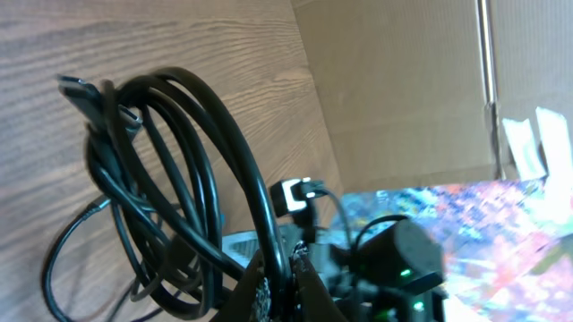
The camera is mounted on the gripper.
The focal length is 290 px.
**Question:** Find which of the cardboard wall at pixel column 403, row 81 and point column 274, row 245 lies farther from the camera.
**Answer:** That would be the cardboard wall at pixel column 403, row 81.

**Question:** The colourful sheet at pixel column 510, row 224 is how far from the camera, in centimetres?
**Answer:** The camera is 84.6 centimetres from the colourful sheet at pixel column 510, row 224.

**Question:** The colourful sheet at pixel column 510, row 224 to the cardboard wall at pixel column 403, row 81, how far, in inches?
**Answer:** About 20.9 inches.

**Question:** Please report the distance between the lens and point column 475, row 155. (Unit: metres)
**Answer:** Estimated at 0.801 metres.

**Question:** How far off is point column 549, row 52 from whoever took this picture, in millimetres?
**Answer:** Its depth is about 658 millimetres.

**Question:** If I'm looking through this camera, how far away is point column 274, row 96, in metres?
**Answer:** 0.635 metres.

